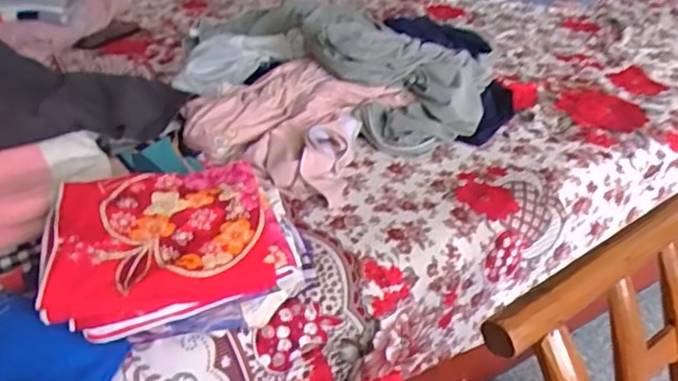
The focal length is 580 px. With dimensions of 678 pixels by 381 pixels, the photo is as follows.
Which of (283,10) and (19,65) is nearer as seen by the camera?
(19,65)

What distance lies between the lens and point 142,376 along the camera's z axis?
0.57 m

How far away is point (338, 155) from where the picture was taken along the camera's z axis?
83.0cm

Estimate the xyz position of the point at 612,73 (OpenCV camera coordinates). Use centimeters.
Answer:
(52.9, -22.7, 111.9)

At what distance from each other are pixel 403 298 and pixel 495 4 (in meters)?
1.03

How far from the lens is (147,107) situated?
2.899 ft

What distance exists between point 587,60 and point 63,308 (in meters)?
1.05

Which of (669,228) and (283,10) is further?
(283,10)

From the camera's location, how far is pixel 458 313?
78.1cm

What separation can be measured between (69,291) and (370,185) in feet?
1.39

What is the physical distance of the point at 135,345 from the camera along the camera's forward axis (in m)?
0.58

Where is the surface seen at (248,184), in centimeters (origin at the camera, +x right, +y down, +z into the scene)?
(-9.9, -0.7, 63.3)

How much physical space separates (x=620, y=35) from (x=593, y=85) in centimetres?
25.9

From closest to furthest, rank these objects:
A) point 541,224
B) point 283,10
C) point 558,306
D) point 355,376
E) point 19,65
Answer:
point 558,306
point 355,376
point 541,224
point 19,65
point 283,10

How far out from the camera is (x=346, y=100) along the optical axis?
0.92 m

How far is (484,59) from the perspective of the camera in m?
1.16

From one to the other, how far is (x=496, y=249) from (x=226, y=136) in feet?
1.32

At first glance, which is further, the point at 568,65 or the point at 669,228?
the point at 568,65

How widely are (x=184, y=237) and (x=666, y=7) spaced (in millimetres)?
1327

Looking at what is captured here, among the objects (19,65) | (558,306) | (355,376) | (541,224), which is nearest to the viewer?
(558,306)

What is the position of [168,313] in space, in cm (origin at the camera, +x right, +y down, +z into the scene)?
(-16.5, 11.9, 56.0)

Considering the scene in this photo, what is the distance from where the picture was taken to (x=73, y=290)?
52.4 cm

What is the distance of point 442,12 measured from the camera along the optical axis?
143.6cm
